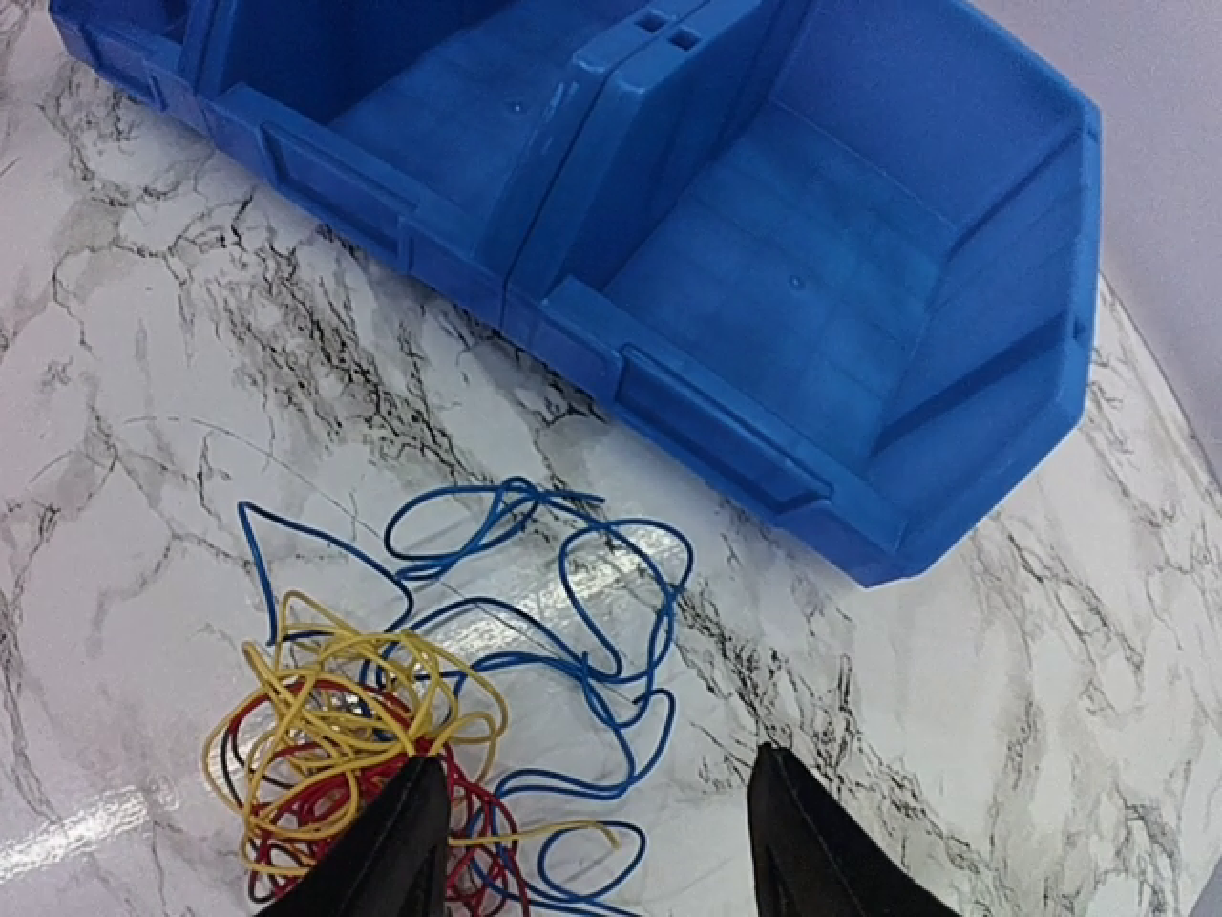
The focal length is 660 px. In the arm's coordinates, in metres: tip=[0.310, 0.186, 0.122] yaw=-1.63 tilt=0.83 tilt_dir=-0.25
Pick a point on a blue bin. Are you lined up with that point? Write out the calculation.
Blue bin: at (795, 228)
Spot straight below the gripper: (529, 737)
Offset right in the image ≈ 0.118 m
Offset up in the image ≈ 0.211 m
Image right, in the arm's axes = (cos(yaw), sin(yaw)) = (cos(-1.63), sin(-1.63)) = (-0.059, -0.998)
Image up, in the arm's axes = (-sin(yaw), cos(yaw)) = (0.998, -0.059)
Move = offset right × image right + offset up × image up = 0.118 × (-0.059, -0.998) + 0.211 × (0.998, -0.059) = (0.204, -0.130) m
Target = tip + move = (0.310, 0.186) + (0.204, -0.130) = (0.514, 0.056) m
Length of the move = √(0.204² + (-0.130)²) = 0.242 m
Lined up (within 0.02 m)? 0.242 ≥ 0.02, so no
